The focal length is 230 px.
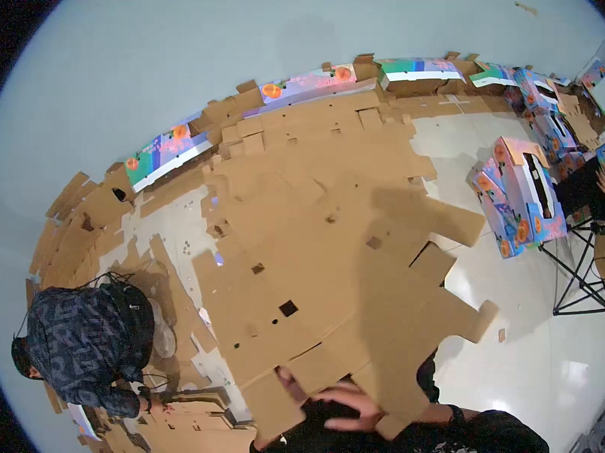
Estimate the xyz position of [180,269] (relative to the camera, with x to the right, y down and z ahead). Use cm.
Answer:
(-54.5, 18.3, 92.2)

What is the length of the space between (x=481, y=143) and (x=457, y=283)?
31.94 inches

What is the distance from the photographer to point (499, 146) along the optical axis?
0.592 meters

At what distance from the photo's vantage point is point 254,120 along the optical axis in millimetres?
921

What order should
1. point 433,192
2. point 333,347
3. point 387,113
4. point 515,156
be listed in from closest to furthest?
point 333,347, point 515,156, point 433,192, point 387,113

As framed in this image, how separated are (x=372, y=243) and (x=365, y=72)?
29.71 inches

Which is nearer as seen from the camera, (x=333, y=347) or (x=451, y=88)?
(x=333, y=347)

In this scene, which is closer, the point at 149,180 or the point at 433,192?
the point at 433,192

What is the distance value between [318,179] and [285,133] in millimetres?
281

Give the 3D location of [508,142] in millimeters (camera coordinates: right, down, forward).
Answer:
(735, -328, 551)

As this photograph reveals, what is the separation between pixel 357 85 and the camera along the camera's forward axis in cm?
86.0

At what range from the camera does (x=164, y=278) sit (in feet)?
3.044

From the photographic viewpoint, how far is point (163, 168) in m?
0.898

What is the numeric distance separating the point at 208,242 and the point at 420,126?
1.060m

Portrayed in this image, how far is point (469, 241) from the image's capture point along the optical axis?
1.255 ft

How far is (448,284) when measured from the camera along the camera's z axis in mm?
734

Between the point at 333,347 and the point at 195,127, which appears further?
the point at 195,127

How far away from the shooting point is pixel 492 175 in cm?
63.0

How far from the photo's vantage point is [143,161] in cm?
87.8

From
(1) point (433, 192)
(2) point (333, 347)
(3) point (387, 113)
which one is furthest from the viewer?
(3) point (387, 113)

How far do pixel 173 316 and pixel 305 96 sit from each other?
3.643 feet

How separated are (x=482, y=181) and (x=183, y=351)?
1.396 meters

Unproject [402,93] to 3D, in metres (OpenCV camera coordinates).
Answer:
(0.472, -0.665, 0.933)
